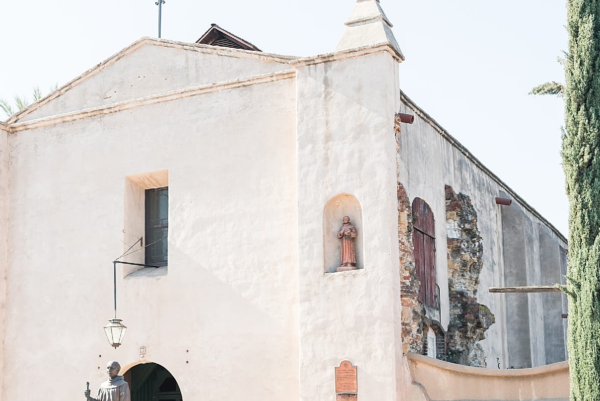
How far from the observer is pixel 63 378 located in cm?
1620

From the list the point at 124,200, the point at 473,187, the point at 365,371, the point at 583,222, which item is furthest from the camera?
the point at 473,187

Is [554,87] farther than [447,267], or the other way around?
[447,267]

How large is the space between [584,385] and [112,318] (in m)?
8.86

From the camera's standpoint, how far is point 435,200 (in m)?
17.7

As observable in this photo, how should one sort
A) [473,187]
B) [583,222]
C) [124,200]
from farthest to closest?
[473,187] → [124,200] → [583,222]

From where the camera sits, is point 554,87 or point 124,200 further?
point 124,200

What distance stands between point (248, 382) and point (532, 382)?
4.35 m

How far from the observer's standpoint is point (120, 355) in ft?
51.9

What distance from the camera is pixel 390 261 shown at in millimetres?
14212

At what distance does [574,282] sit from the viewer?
9.89 m

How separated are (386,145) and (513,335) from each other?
8316 millimetres

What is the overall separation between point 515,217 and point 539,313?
2.41 metres

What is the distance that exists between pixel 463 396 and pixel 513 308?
25.7 feet

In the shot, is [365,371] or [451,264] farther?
[451,264]

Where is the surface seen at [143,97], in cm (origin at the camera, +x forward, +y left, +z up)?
(1697, 287, 190)

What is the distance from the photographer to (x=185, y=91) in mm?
16362

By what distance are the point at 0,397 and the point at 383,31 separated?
30.9 ft

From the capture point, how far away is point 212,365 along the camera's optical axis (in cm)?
1514

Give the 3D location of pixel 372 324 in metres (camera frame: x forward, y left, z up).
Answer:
(13.99, -1.09, -1.86)

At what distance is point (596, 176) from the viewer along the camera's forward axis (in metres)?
9.82

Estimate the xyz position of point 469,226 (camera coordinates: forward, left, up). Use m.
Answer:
(19.14, -3.43, -0.53)

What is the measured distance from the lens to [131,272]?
16378 millimetres
